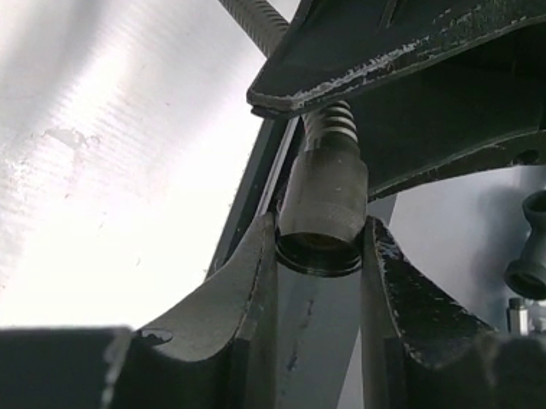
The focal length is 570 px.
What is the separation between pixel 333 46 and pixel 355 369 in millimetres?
387

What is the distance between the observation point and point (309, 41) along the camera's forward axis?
147mm

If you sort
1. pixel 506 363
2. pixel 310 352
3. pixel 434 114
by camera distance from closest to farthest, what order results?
pixel 506 363 < pixel 434 114 < pixel 310 352

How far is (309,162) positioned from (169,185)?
0.212 meters

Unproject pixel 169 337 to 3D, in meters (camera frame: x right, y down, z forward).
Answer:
(-0.013, 0.017, 0.076)

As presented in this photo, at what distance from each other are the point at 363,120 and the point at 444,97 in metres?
0.030

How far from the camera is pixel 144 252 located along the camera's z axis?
0.341 m

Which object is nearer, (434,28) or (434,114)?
(434,28)

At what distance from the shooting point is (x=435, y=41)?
0.139 m

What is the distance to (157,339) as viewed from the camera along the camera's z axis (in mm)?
75

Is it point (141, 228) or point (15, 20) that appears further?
point (141, 228)

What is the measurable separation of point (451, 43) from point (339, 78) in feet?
0.106

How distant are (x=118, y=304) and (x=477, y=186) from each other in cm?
43.4

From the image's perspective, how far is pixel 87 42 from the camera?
0.997 ft

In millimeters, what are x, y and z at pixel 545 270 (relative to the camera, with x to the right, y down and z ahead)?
(333, 81, 667)

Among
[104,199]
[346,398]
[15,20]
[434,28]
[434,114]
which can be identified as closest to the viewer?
[434,28]

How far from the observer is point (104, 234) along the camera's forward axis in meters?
0.322

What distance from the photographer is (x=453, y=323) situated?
80 millimetres

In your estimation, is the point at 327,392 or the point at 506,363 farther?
the point at 327,392

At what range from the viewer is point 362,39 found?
14.4 cm

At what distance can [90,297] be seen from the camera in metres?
0.319

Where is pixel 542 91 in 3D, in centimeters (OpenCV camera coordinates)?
(9.2, -3.9, 18.3)

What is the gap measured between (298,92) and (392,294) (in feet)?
0.202
